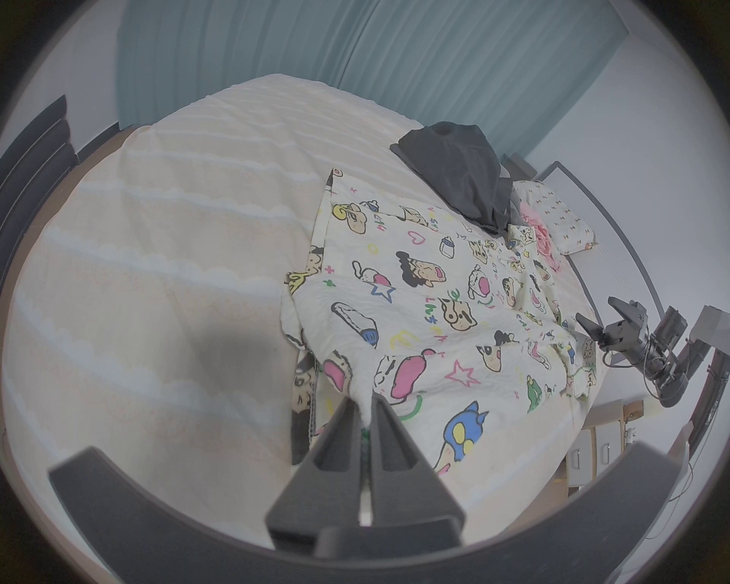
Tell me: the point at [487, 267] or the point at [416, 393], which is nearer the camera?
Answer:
The point at [416, 393].
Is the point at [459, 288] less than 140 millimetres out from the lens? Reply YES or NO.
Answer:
NO.
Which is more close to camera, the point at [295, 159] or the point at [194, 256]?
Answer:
The point at [194, 256].
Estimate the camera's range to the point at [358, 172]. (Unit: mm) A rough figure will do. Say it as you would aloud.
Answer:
Two hundred sixty-four millimetres.
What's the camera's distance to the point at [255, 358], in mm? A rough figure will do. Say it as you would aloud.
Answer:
One hundred four millimetres.
